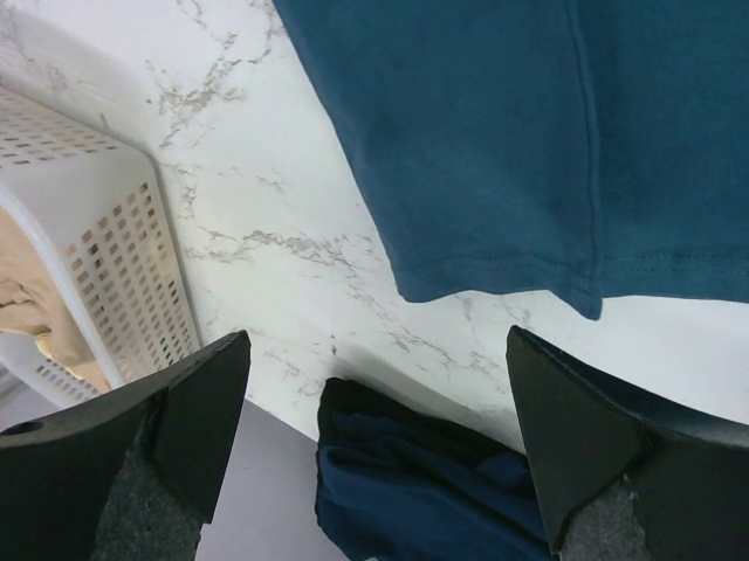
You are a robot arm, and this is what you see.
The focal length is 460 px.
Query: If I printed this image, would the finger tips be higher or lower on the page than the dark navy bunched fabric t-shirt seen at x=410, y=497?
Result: higher
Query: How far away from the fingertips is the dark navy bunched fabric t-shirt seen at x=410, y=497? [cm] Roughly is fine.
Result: 19 centimeters
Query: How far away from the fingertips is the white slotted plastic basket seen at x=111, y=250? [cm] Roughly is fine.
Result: 23 centimeters
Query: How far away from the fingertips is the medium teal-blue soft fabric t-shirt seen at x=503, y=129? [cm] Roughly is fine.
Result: 10 centimeters
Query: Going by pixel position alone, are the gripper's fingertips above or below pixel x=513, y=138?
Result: below
